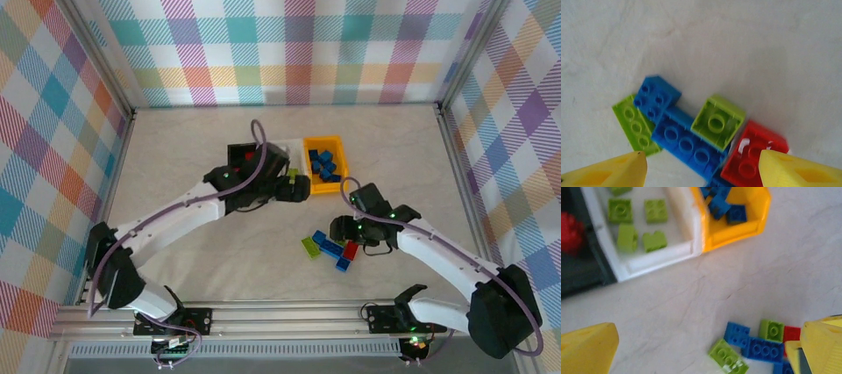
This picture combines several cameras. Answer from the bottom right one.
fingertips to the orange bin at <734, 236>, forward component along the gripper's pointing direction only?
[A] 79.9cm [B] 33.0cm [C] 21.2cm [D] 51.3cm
[C] 21.2cm
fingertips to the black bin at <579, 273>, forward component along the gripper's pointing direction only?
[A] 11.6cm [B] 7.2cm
[A] 11.6cm
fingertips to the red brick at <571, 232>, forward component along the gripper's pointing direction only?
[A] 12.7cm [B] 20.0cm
[A] 12.7cm
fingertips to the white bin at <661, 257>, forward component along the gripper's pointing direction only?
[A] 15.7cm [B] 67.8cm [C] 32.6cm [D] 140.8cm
[A] 15.7cm
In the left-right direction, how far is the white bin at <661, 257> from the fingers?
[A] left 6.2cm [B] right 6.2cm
[A] left 6.2cm
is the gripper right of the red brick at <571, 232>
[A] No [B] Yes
[B] Yes
